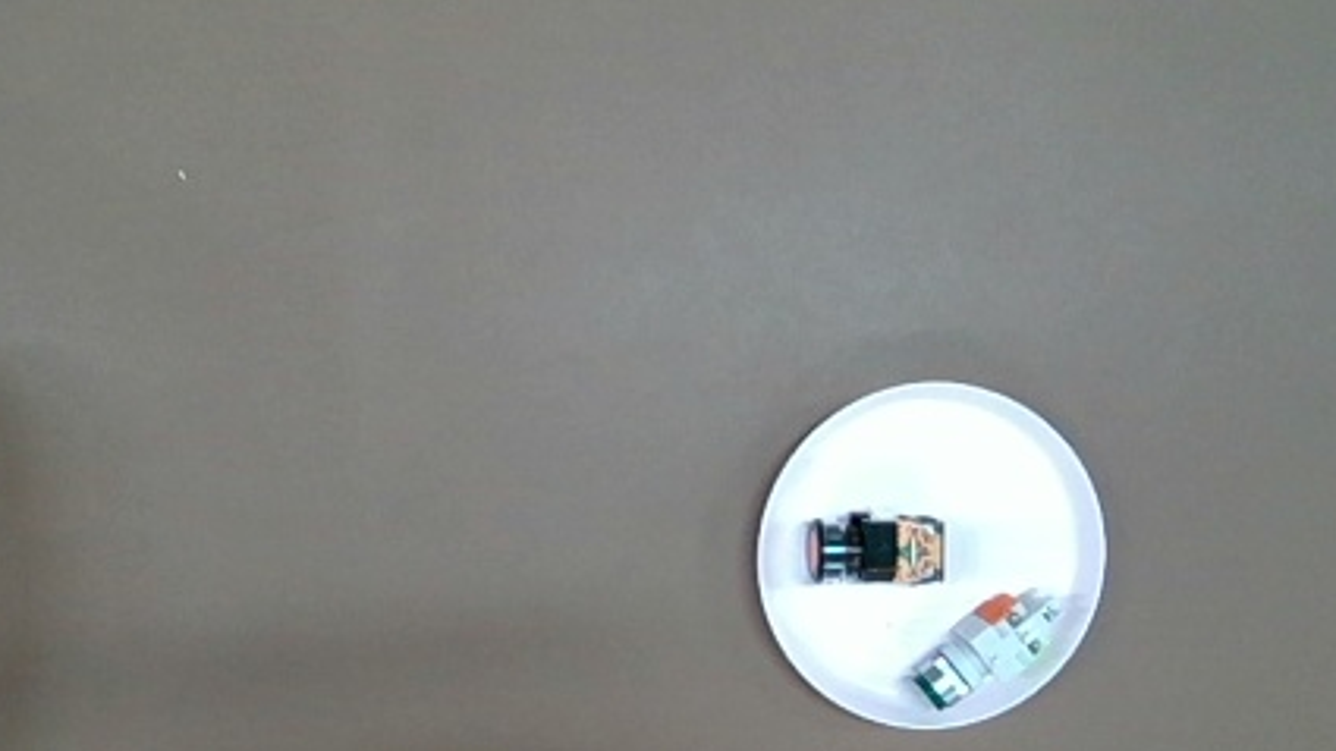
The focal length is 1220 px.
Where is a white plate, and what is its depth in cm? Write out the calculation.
Position in the image: (947, 450)
Edge pixels: (759, 556), (1104, 556)
Span in the image = 1104 - 759 = 345 px
Actual span ≈ 18.5 cm
Depth = focal length · actual span / span in the image = 1220 · 18.5 / 345 = 65.4 cm
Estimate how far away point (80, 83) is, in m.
0.629
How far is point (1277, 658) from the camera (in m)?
0.665
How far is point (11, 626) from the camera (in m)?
0.657
